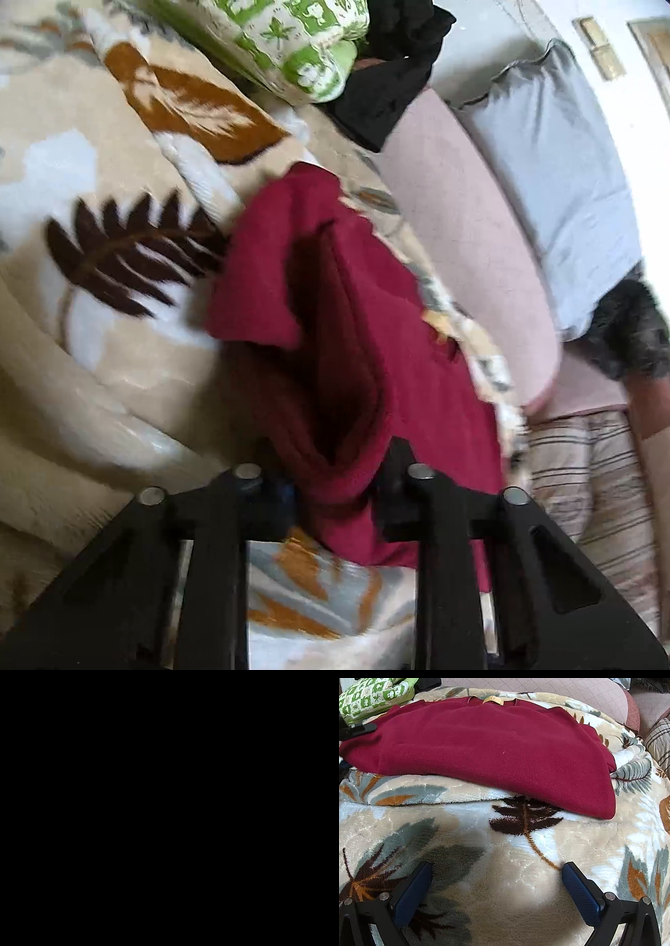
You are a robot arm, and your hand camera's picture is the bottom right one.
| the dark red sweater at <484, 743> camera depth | 16 centimetres |
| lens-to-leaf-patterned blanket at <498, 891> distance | 9 centimetres |
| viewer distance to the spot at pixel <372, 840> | 10 centimetres |
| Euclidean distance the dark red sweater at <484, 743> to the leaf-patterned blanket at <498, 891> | 15 centimetres |
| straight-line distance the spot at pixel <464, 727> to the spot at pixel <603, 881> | 23 centimetres |
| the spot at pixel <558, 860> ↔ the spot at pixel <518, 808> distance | 6 centimetres |
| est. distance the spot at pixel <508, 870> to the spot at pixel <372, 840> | 12 centimetres |
